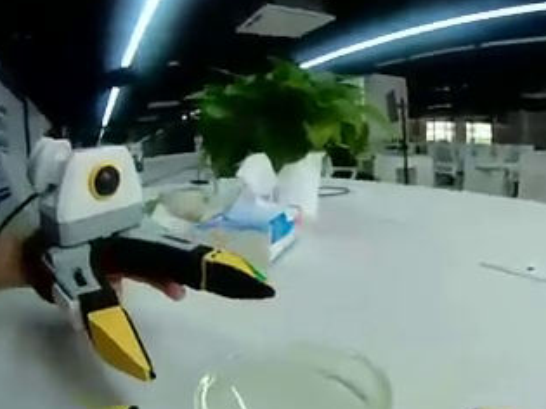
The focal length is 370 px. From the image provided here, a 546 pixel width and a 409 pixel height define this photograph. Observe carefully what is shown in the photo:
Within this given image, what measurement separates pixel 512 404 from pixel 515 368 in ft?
0.128

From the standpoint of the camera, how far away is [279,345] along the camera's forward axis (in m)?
0.252

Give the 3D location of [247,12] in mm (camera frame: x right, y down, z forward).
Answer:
(-358, -2299, 3984)

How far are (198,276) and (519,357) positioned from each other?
0.232m

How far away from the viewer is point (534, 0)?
2.676 m

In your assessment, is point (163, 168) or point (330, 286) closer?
point (330, 286)

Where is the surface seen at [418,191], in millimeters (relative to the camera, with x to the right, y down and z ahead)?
(423, -43, 1017)

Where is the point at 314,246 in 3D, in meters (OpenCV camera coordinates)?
(0.058, 0.059, 0.510)

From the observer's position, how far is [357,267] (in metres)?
0.406

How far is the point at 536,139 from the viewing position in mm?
3849

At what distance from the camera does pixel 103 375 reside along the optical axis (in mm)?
217

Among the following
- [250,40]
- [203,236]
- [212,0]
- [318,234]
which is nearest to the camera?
[203,236]

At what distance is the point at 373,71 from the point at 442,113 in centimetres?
123.6

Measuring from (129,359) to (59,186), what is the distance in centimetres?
14.1

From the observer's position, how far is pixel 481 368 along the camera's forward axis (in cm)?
19.0

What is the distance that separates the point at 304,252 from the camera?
0.490 m

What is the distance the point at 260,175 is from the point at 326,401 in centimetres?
34.6

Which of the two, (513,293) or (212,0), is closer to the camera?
(513,293)

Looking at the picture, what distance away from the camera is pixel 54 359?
235mm

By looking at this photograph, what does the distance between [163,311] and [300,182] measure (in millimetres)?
408

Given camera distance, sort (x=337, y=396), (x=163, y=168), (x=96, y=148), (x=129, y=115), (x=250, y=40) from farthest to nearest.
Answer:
(x=129, y=115), (x=250, y=40), (x=163, y=168), (x=96, y=148), (x=337, y=396)

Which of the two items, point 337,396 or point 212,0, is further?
point 212,0

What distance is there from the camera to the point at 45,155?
0.233m
